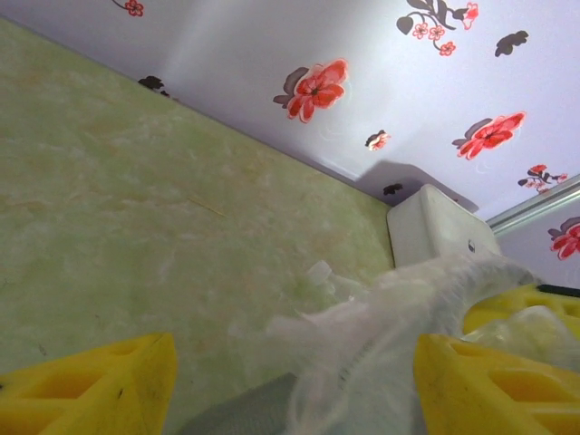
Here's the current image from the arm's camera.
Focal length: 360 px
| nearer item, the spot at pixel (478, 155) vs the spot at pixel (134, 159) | the spot at pixel (134, 159) |
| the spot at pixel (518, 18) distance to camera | 465 mm |
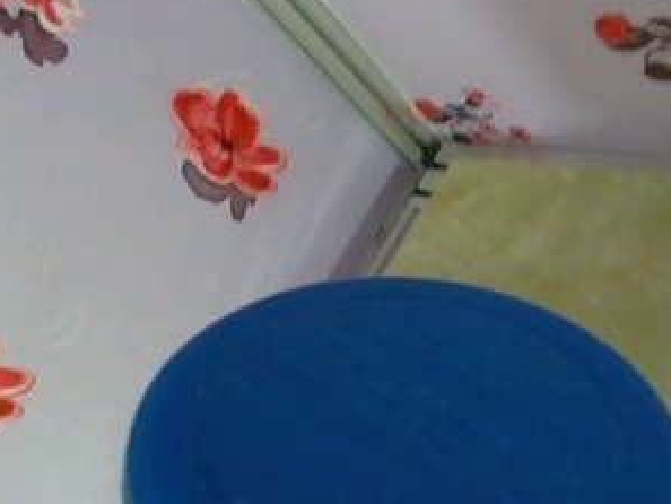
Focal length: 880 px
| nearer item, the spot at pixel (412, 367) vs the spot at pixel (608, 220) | the spot at pixel (412, 367) |
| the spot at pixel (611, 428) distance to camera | 68 mm |
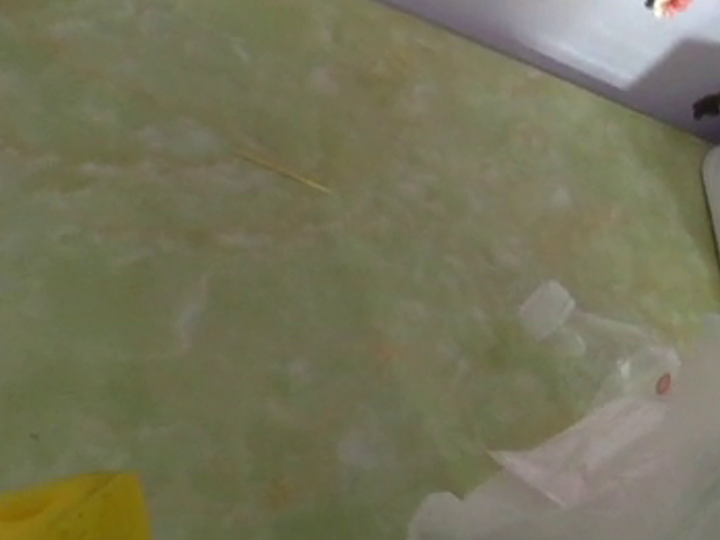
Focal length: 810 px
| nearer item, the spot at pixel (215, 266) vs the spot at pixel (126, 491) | the spot at pixel (126, 491) |
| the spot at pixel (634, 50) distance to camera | 617 mm |
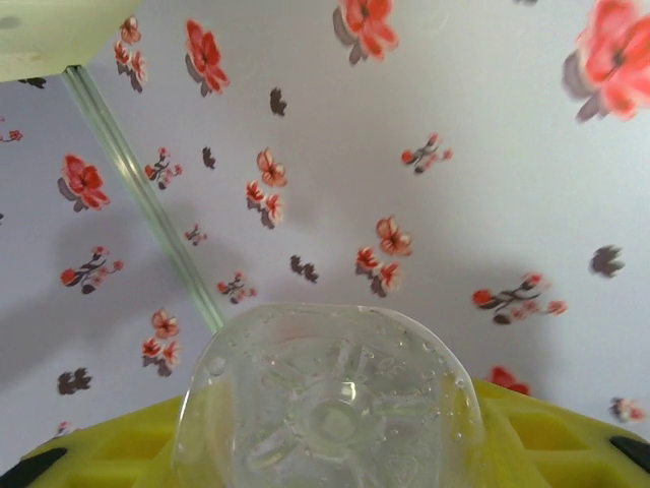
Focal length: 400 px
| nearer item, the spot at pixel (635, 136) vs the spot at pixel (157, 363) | the spot at pixel (635, 136) |
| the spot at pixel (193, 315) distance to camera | 927 mm |
